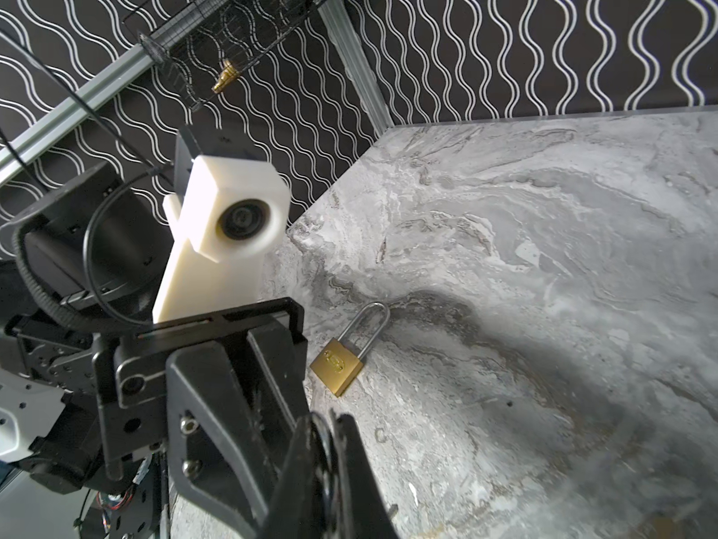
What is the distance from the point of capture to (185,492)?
125mm

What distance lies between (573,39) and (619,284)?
0.33 meters

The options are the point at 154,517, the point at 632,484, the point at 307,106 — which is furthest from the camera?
the point at 307,106

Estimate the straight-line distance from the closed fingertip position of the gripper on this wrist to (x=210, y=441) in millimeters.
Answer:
62

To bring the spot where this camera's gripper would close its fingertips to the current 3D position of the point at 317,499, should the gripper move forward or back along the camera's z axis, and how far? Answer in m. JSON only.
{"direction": "back", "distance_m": 0.023}

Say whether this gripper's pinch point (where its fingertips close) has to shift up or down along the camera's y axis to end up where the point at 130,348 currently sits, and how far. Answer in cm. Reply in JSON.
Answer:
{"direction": "up", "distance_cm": 1.8}

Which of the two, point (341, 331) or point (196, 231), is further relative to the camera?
point (341, 331)

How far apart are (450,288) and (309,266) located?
26.1 cm

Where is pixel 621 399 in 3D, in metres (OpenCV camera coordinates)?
(0.181, 0.084, 0.235)

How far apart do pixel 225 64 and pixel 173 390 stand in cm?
50.8

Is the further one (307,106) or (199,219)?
(307,106)

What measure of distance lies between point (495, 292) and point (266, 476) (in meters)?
0.29

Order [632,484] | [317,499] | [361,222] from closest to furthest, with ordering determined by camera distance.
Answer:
[317,499] → [632,484] → [361,222]

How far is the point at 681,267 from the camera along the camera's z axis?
0.27 metres

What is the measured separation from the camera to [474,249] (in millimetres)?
382

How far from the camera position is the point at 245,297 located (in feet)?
0.49

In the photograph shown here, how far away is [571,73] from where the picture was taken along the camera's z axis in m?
0.45

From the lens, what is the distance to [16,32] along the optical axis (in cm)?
38.5

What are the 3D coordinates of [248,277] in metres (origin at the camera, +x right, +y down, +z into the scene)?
(-0.054, 0.004, 0.141)

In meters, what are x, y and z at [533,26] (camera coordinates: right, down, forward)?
(0.241, -0.319, 0.445)

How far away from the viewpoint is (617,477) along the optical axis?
8.36 inches

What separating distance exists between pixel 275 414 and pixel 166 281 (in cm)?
7.0

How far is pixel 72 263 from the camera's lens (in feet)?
0.47

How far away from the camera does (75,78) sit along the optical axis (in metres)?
0.44

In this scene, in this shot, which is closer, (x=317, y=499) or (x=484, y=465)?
(x=317, y=499)

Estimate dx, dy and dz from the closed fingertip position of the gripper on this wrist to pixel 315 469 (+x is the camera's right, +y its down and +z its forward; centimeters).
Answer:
(0.0, 0.0, -1.6)

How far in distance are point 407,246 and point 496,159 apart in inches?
7.20
